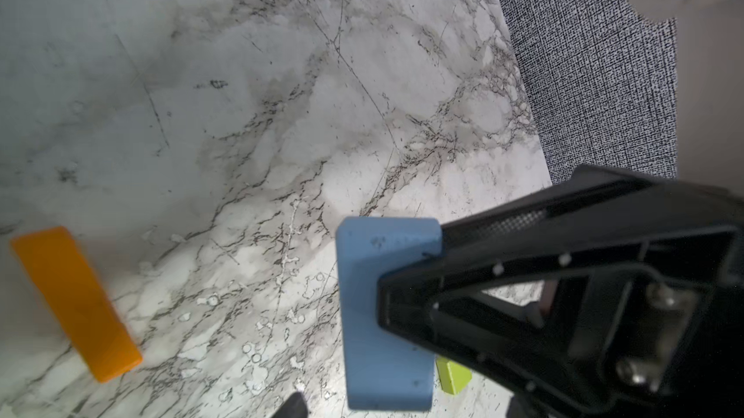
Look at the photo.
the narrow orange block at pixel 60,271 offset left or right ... Left: 5.0 in
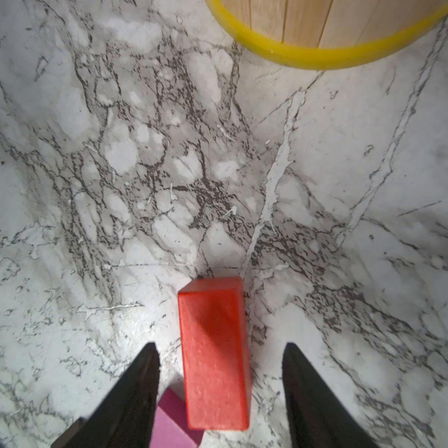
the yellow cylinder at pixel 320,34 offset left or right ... Right: 1.9 in
